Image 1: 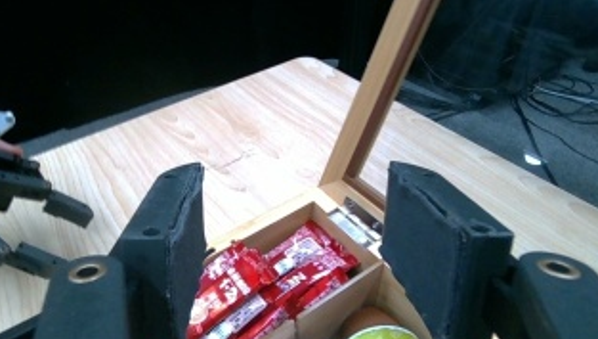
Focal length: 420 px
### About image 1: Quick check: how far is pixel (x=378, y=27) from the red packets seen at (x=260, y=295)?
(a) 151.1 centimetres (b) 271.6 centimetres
a

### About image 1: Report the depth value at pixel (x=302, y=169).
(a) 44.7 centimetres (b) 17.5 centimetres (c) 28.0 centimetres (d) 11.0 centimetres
a

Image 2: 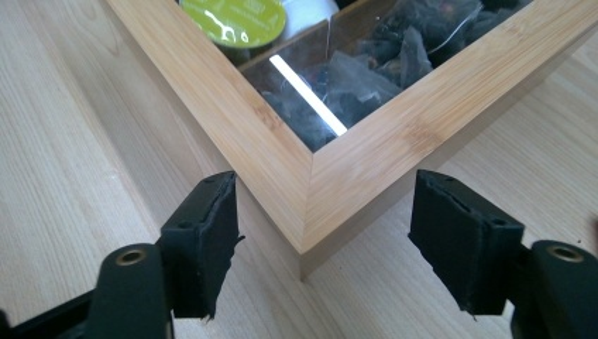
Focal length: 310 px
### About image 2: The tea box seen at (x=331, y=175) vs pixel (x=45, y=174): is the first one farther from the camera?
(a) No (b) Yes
a

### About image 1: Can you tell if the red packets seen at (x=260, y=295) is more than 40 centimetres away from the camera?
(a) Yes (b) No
b

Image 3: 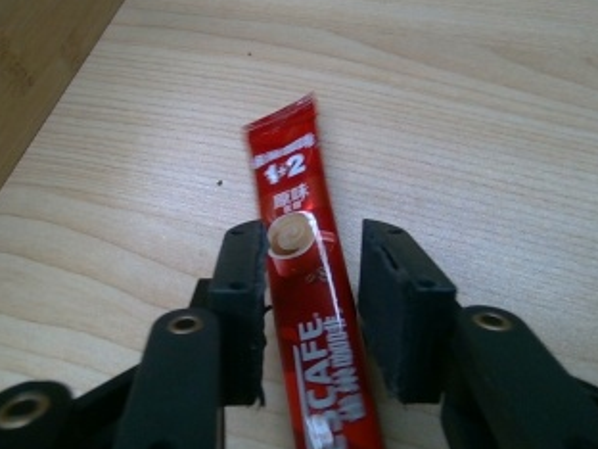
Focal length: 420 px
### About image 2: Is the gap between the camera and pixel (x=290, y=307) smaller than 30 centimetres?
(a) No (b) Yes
b

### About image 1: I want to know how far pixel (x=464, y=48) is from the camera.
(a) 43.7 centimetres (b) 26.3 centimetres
b

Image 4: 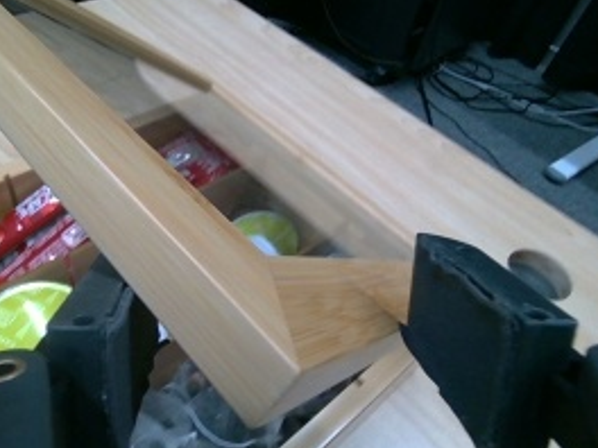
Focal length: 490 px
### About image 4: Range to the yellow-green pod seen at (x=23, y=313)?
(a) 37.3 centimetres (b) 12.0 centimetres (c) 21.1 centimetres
c

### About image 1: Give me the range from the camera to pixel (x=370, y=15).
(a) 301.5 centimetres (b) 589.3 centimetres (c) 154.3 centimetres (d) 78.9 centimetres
c

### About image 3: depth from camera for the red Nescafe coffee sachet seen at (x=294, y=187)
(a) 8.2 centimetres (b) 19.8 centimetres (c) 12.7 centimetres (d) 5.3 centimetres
c

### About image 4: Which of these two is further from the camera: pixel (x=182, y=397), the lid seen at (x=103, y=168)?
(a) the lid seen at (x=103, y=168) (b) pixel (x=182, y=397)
b

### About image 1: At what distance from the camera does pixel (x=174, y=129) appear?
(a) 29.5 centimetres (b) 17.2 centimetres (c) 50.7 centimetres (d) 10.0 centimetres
c

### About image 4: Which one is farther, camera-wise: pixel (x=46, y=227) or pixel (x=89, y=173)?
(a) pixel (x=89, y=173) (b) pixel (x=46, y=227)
b

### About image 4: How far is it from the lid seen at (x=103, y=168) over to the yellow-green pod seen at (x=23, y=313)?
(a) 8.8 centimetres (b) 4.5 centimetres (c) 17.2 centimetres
c

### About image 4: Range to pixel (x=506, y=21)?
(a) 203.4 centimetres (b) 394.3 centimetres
a

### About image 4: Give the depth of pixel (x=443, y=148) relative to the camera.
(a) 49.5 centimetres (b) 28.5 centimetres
a

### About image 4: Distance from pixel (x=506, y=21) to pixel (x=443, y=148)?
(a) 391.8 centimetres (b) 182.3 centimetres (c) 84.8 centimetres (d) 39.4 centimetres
b

